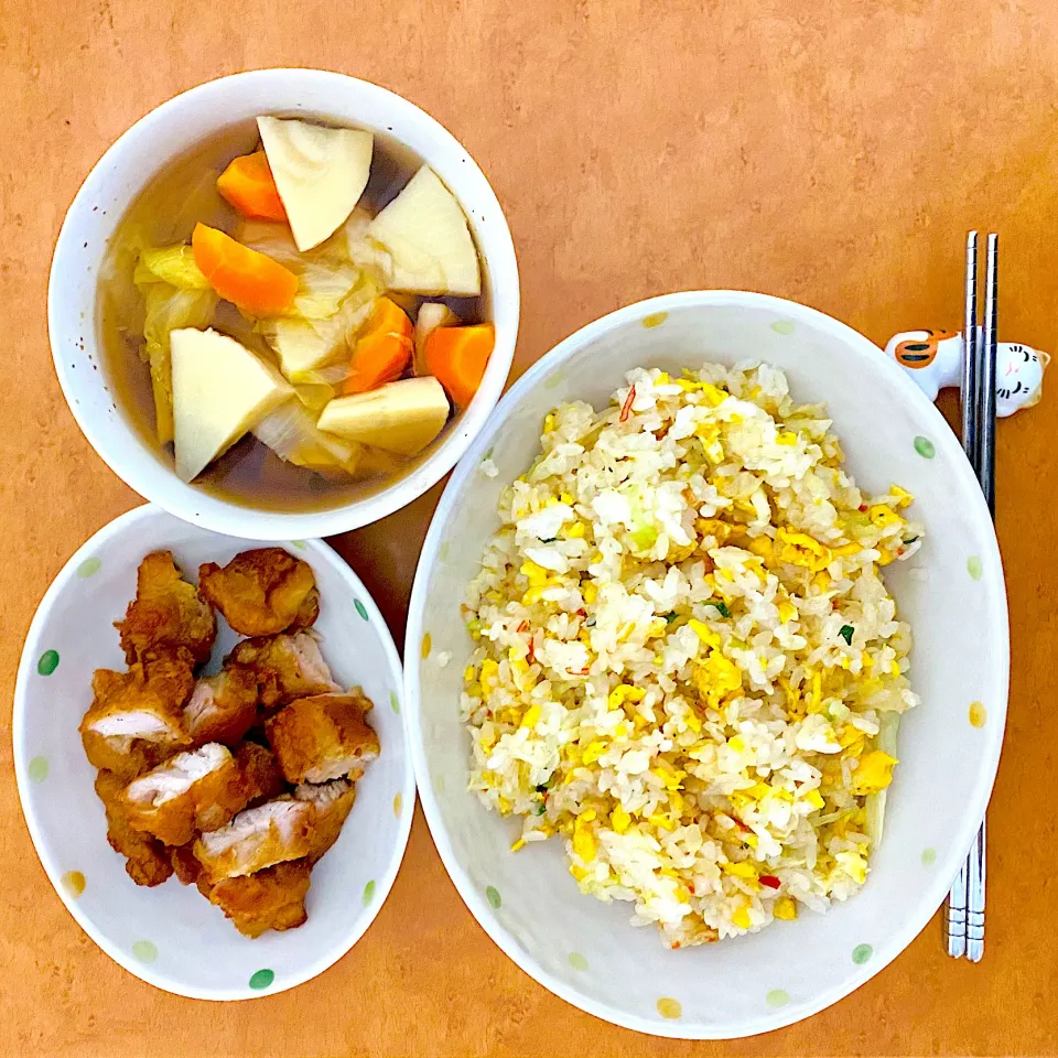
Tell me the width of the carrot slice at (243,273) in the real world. 1.6 cm
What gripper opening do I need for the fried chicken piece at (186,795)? 2.4 cm
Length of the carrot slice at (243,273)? 3.3 cm
